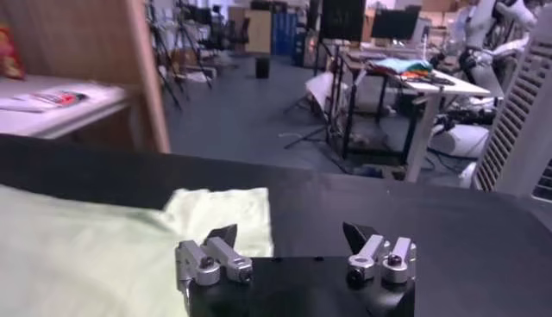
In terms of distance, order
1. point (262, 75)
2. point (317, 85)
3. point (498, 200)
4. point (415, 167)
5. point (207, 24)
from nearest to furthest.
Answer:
point (498, 200)
point (415, 167)
point (317, 85)
point (262, 75)
point (207, 24)

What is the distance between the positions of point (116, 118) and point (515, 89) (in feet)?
5.222

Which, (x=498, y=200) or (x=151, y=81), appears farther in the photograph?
(x=151, y=81)

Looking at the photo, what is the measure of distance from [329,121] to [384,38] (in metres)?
1.953

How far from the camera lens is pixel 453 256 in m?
0.401

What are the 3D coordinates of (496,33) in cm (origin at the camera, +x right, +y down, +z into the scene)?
(172.3, -102.3, 221.5)

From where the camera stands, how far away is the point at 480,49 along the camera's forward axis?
2078 millimetres

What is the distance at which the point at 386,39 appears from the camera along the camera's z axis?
3610 mm

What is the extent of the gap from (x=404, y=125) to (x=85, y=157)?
3.158 metres

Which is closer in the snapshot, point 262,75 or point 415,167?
point 415,167

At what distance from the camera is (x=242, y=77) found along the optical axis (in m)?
5.103

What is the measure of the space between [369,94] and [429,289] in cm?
351.9

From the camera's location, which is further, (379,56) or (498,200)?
(379,56)

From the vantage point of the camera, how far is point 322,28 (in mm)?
2030

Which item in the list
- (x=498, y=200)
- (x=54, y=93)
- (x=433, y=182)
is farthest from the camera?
(x=433, y=182)

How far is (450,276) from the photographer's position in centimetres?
37.1

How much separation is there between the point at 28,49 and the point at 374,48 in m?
2.927

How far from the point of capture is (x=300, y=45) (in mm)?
6279

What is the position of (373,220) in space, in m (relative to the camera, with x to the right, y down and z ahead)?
(0.157, 0.094, 0.467)

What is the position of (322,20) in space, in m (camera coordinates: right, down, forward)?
(0.317, -1.014, 2.007)

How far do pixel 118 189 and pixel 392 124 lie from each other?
312.1cm

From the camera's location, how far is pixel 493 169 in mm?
1071

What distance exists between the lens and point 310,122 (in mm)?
3164
